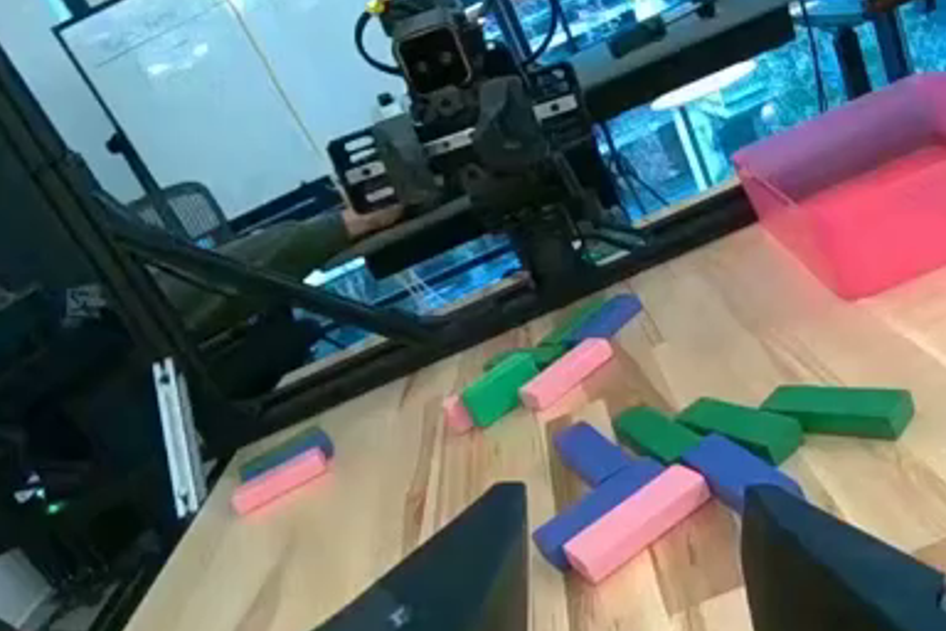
**Question:** If the pink block at [673, 496] slid into the green block at [861, 412], which way would the green block at [861, 412] get knocked from the camera's view, right or left?
A) left B) right
**Answer:** B

**Question:** Which direction, as seen by the camera, would carry the pink block at [673, 496] toward the green block at [861, 412] rather than away from it: right or left?
A) left B) right
**Answer:** B

